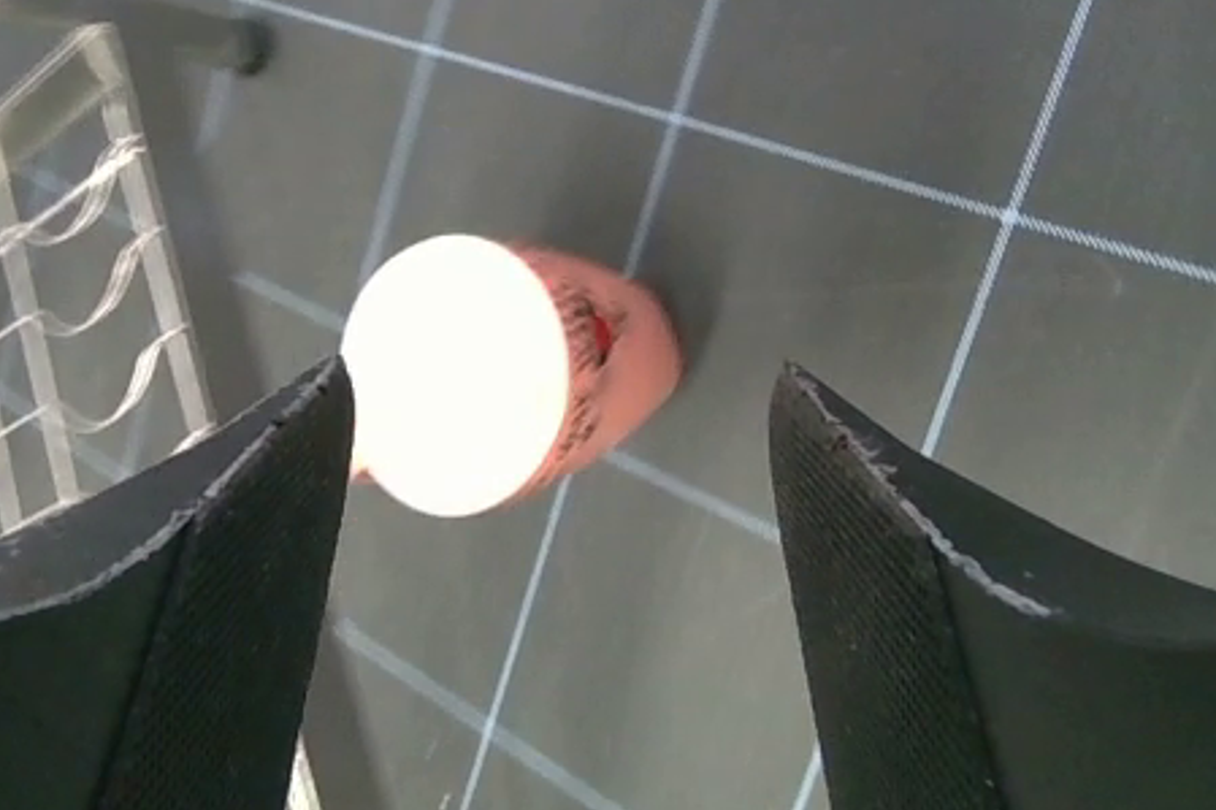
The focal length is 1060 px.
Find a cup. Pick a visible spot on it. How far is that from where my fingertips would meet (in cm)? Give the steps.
Where the fingertips would meet: at (558, 384), depth ~ 14.9 cm
Cup: at (505, 364), depth ~ 26.1 cm
Ahead = object depth - fingertip depth = 26.1 - 14.9 = 11.2 cm
Right of the fingertips ~ -1.5 cm
Down from the fingertips ~ 0.9 cm
Distance = sqrt(ahead**2 + right**2 + down**2) = sqrt(11.2**2 + (-1.5)**2 + 0.9**2) = 11.3 cm
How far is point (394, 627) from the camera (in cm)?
38.6
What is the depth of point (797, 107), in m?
0.315
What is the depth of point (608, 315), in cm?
28.0
